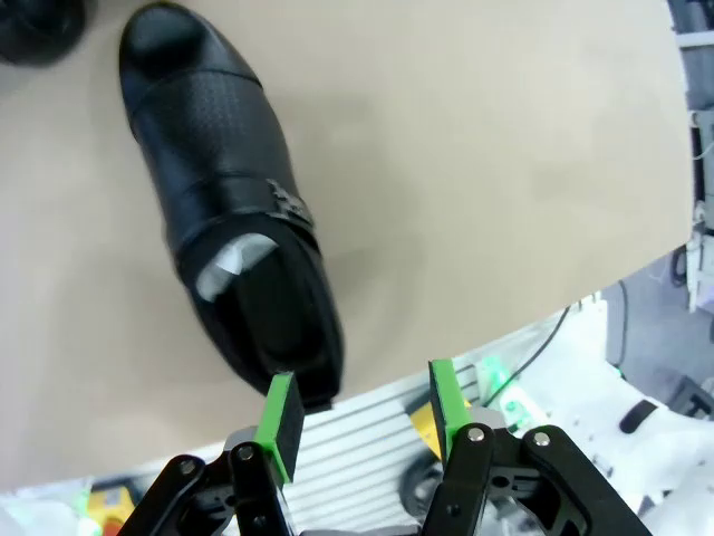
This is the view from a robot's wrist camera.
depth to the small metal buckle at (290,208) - 0.198 m
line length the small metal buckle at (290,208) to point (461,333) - 0.204 m
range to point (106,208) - 0.241 m
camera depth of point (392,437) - 0.535 m
